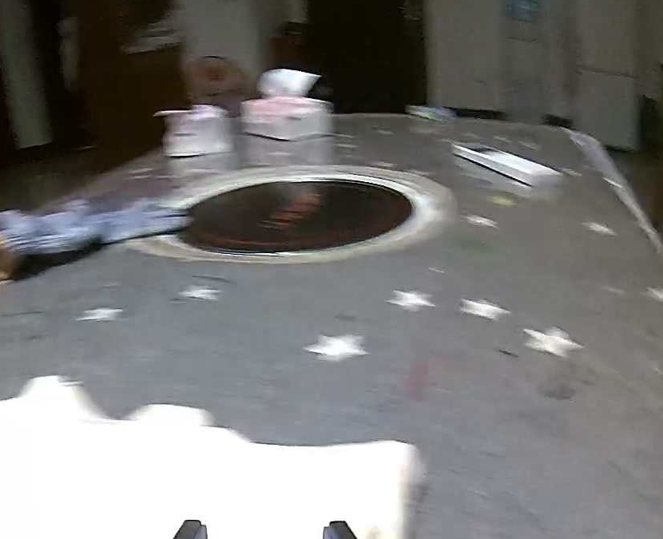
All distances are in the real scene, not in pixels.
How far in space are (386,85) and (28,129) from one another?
2.977 m

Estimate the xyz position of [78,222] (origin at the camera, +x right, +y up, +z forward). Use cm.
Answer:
(-23.8, 5.2, 53.1)

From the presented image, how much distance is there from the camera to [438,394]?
0.284 m

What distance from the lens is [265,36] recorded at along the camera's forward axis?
14.188 feet

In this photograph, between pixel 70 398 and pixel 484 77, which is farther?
pixel 484 77

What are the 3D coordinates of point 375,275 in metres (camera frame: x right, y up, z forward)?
(0.031, -0.004, 0.418)

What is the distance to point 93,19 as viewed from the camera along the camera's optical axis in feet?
11.500

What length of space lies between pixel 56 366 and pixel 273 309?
140 millimetres

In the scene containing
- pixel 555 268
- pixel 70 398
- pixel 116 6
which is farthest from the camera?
pixel 116 6

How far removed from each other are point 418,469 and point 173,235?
36.7 centimetres

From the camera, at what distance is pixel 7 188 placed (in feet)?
12.068

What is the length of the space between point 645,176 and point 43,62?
4.436 meters

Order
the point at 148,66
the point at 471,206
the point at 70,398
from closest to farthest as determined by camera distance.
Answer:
the point at 70,398 → the point at 471,206 → the point at 148,66

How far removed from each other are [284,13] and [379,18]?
0.769 meters

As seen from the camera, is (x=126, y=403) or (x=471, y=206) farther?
(x=471, y=206)

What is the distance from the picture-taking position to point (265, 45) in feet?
14.247

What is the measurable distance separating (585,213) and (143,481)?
0.500m

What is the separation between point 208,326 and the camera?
1.172 ft

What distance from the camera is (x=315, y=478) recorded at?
200mm

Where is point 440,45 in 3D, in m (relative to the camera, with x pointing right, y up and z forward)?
(0.918, 1.876, 4.618)

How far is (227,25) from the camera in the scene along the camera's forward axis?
4106mm

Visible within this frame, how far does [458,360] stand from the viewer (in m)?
0.313

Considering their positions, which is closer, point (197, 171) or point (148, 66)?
point (197, 171)
